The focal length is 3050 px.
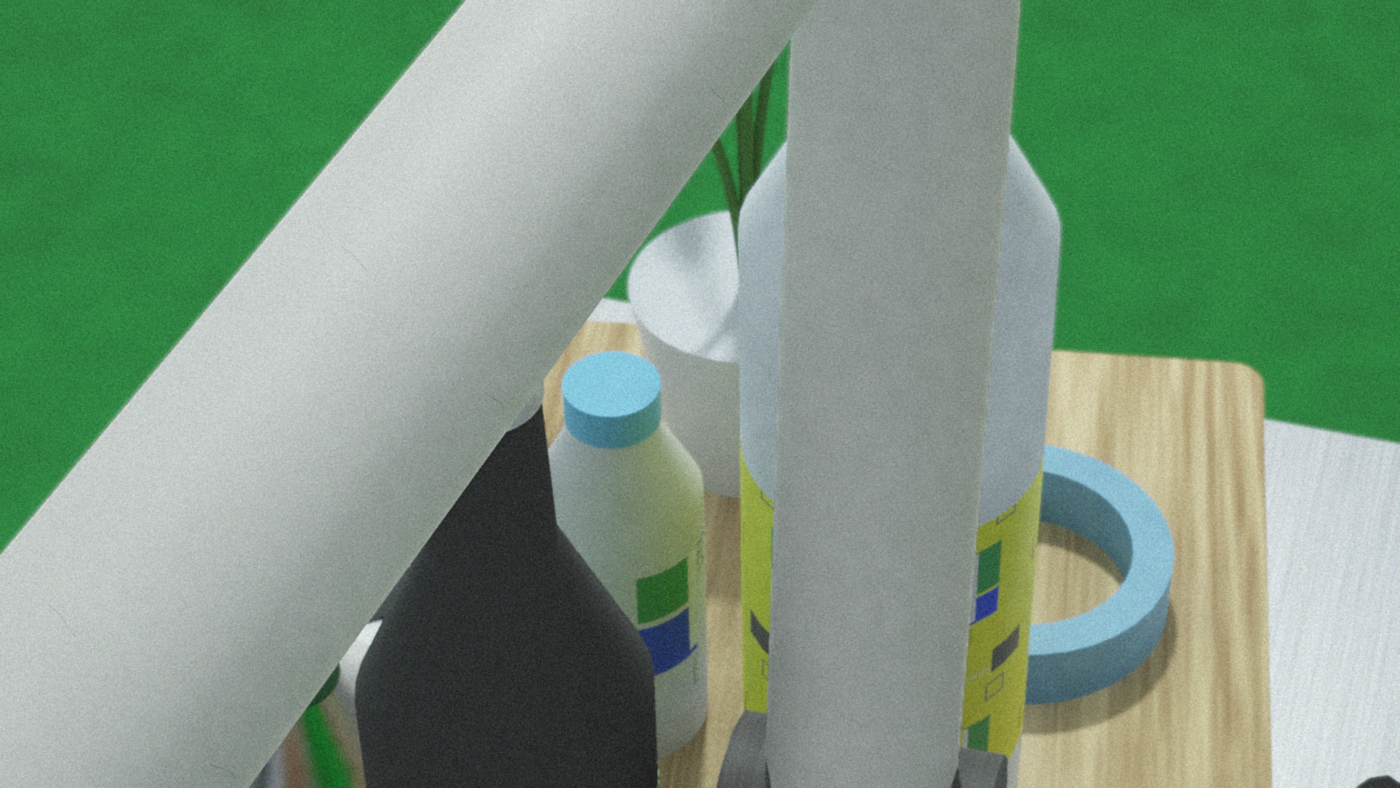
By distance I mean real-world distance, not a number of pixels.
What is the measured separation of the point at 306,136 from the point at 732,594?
146.6cm

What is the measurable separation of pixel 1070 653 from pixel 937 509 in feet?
1.042

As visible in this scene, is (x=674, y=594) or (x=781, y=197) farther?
(x=674, y=594)

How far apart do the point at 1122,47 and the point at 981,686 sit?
169.1 cm

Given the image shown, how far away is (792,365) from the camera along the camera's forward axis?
2.252ft

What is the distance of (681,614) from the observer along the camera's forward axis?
0.964 metres

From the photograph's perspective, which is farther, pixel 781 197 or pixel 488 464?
pixel 781 197

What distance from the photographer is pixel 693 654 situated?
0.982 m

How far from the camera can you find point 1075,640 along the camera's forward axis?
1004mm

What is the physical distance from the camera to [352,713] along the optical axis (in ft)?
2.907

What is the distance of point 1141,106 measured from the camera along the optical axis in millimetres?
2469

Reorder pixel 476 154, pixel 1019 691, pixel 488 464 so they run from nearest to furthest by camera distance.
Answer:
pixel 476 154, pixel 488 464, pixel 1019 691

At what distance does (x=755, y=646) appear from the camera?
0.917m

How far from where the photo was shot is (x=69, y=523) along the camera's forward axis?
425mm

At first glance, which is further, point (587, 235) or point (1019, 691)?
point (1019, 691)

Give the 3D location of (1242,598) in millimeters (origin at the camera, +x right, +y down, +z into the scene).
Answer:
(187, 70, 1051)

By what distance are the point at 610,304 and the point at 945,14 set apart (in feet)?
1.839

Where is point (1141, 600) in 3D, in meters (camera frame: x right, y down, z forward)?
(0.147, 0.069, 1.017)

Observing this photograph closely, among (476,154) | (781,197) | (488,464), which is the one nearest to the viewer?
(476,154)

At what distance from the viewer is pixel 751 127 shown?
101.7cm

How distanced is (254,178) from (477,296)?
1.988 m

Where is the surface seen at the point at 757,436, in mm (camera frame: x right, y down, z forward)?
(16, 12, 858)

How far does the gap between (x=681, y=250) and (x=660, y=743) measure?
0.185 meters
